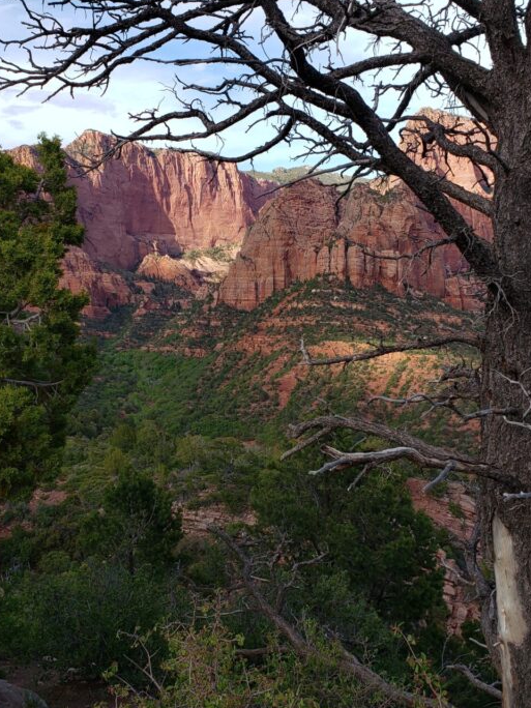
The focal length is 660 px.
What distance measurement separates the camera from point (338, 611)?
7976 millimetres

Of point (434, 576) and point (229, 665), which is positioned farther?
point (434, 576)

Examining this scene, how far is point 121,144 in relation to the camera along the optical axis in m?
2.80

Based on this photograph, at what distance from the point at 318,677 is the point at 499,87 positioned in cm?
373

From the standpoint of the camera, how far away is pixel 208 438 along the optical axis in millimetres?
36120

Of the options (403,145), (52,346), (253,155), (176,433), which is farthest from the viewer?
(176,433)

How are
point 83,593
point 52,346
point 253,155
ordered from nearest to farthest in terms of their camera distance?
point 253,155 < point 83,593 < point 52,346

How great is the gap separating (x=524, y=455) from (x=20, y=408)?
322 inches

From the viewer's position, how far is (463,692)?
9049 mm

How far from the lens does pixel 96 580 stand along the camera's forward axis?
890 cm

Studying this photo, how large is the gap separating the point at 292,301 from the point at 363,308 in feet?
31.0

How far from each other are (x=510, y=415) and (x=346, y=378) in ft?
106

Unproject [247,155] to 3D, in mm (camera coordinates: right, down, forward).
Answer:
(-77, -862, 2885)

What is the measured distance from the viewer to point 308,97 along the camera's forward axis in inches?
101

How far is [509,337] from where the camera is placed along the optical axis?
2.99 m

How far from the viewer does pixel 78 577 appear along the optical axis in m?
8.91

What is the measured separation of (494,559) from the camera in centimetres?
303

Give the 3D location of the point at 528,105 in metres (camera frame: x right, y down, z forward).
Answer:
(1.17, -1.11, 2.98)

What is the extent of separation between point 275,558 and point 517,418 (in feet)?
9.62

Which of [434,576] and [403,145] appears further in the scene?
[434,576]

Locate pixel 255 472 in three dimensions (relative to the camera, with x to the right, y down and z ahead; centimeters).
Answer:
(-34, 389, 2179)

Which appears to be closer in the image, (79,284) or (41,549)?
(41,549)

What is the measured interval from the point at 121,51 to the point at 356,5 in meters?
1.02
